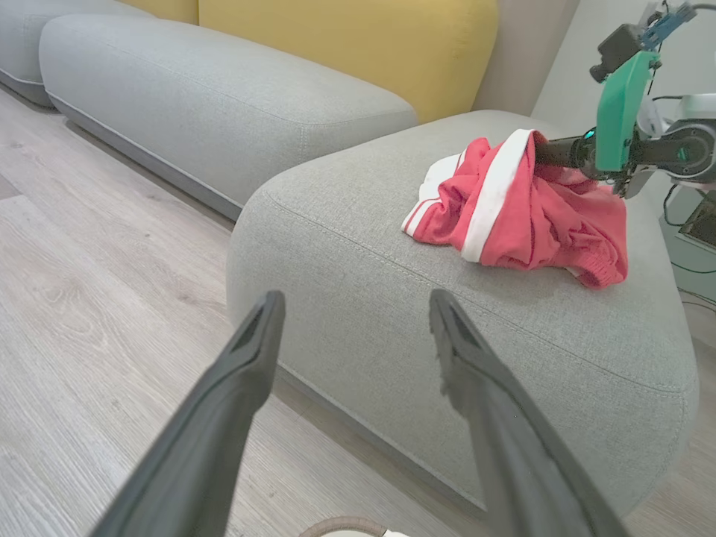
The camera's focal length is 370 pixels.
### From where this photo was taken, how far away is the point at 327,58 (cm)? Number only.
121

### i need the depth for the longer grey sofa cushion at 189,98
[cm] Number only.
82

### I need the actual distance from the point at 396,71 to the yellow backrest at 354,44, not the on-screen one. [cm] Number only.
18

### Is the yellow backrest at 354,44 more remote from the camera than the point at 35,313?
Yes.

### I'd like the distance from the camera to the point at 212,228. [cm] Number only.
93

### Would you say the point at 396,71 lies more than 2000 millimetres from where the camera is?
No.

